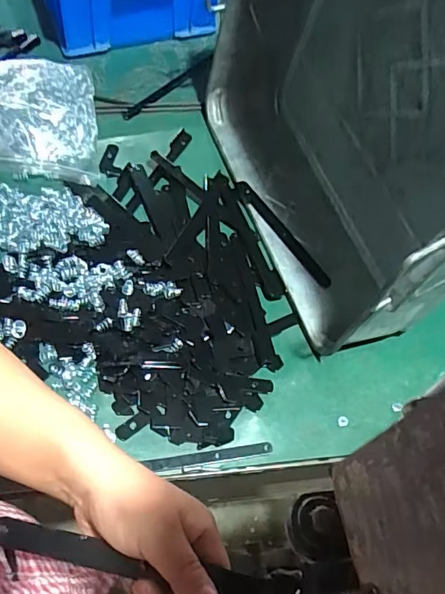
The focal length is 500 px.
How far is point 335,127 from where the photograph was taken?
0.78 m

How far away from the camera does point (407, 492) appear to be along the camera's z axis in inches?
4.06

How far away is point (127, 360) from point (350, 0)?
0.54 m

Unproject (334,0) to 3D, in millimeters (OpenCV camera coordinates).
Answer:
(138, -374, 737)

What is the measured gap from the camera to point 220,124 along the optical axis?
873 mm

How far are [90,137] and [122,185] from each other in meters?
0.09

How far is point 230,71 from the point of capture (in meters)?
0.83

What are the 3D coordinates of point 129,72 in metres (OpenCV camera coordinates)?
(-0.169, -0.385, 0.933)

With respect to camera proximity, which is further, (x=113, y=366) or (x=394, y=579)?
(x=113, y=366)

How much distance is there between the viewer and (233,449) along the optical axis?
1.904 ft

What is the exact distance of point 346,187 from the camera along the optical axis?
30.64 inches

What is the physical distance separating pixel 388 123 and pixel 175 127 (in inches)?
12.60

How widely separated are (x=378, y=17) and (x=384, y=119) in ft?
0.38

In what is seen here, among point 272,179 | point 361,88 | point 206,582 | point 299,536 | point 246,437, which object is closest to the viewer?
point 299,536

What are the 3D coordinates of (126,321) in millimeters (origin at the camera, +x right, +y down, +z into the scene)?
(-123, 33, 619)

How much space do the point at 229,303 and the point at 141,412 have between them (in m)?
0.19

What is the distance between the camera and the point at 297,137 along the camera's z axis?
0.83 m

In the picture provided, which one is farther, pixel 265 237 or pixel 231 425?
pixel 265 237

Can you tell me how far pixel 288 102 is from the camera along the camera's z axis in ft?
2.70

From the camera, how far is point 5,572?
0.35m

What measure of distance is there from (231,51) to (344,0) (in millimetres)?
164

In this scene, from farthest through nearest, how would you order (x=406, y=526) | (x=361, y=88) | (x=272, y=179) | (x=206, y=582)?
1. (x=272, y=179)
2. (x=361, y=88)
3. (x=206, y=582)
4. (x=406, y=526)

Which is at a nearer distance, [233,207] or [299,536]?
[299,536]
